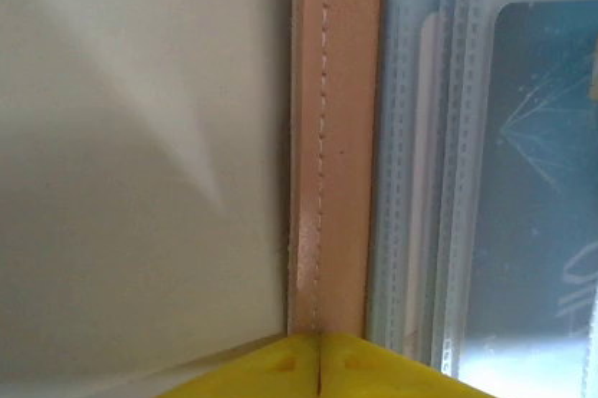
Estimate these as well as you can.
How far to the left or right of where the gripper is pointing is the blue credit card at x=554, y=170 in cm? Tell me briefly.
Estimate: 3.9 cm to the right.
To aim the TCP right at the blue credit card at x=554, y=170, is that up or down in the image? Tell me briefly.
Up from the camera's view.
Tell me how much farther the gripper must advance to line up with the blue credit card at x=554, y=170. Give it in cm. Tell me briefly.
Roughly 1.4 cm.
